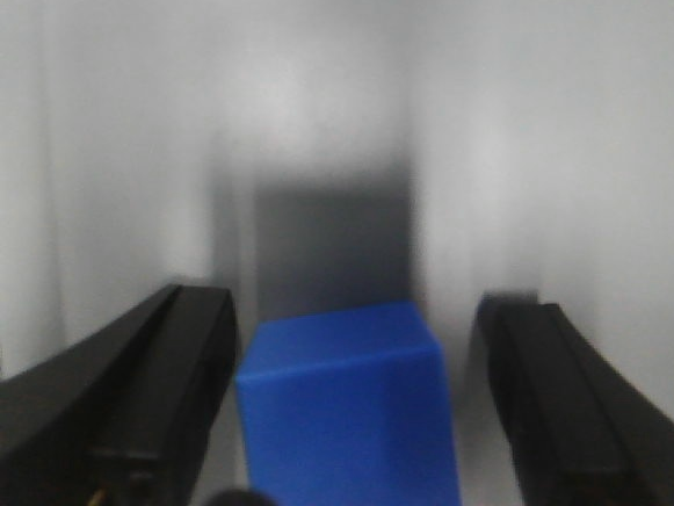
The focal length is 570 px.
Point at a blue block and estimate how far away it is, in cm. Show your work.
Location: (343, 395)
Opposite edges: (243, 423), (448, 402)
Apparent size = sqrt((448 - 243)^2 + (423 - 402)^2) = 206 px
Physical size: about 3.4 cm
Depth = focal length * physical size / apparent size = 570 * 3.4 / 206 = 9.4 cm
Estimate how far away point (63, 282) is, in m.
0.123
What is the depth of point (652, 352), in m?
0.145
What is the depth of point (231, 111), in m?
0.124
